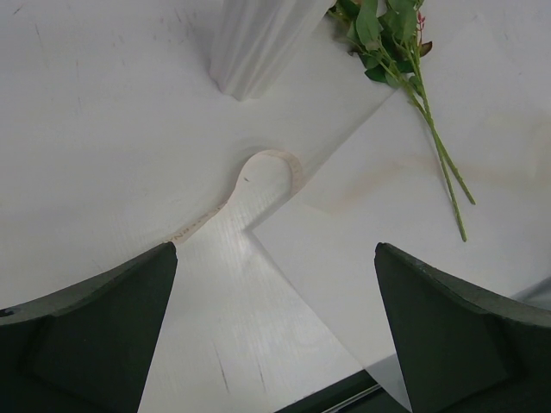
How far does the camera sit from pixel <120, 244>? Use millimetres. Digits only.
348
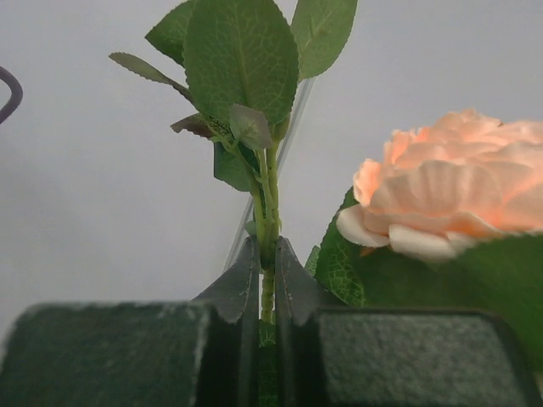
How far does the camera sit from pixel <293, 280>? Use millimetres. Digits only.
95
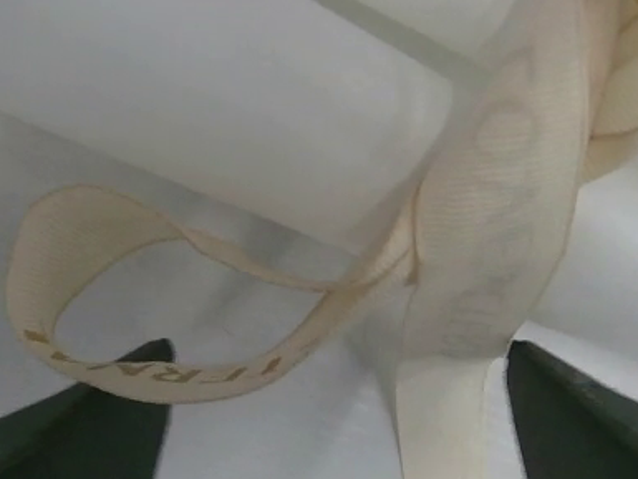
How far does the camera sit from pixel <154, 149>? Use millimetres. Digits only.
113
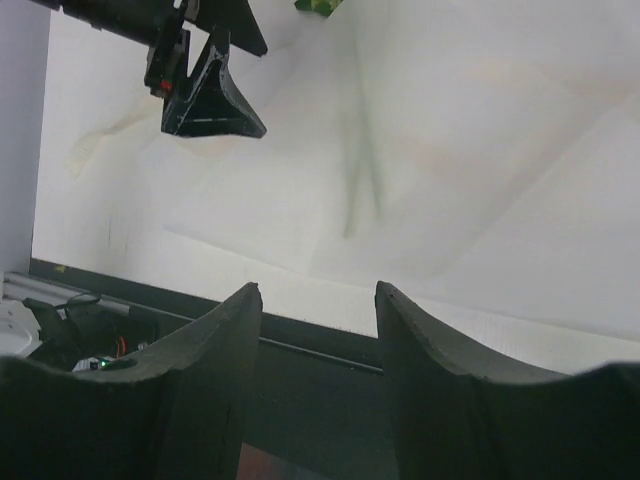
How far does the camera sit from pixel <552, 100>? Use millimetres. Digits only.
340
